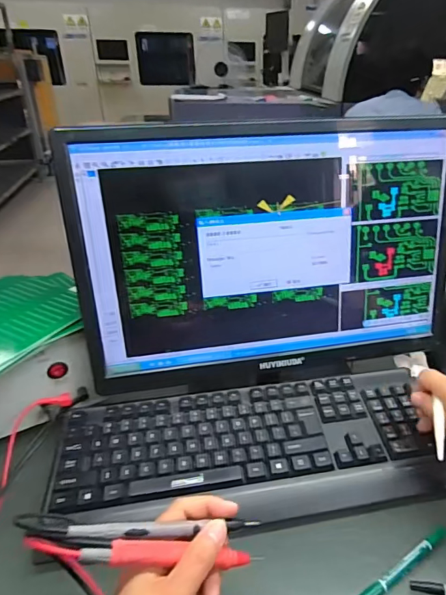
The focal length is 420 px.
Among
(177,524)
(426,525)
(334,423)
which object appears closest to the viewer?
(177,524)

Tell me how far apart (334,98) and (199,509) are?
2.565 meters

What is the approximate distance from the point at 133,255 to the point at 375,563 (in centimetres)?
38.5

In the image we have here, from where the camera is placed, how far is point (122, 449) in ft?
1.600

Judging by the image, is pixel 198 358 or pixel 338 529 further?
pixel 198 358

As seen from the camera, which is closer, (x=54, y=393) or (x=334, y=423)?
(x=334, y=423)

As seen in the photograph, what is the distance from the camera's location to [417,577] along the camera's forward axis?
381mm

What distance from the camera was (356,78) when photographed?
2.332 m

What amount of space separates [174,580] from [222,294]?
0.276m

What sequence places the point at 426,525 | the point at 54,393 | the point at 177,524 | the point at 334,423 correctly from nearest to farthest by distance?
the point at 177,524 < the point at 426,525 < the point at 334,423 < the point at 54,393

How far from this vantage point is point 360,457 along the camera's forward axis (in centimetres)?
46.1

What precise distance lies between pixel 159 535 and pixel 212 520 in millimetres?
40

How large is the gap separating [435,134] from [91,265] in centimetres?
41.4

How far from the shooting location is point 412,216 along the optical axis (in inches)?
19.07

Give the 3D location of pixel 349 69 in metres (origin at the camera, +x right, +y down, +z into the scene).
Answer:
(0.730, -1.324, 2.303)

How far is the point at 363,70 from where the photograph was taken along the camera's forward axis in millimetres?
2312

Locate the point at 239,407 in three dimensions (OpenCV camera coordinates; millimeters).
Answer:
(21, 131, 522)

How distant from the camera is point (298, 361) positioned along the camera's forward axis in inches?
21.20

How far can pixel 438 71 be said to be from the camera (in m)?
2.101

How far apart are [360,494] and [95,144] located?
441 millimetres

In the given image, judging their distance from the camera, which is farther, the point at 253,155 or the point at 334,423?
the point at 334,423

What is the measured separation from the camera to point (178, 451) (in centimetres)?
48.0

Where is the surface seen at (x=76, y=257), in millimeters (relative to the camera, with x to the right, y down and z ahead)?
(-152, -44, 464)
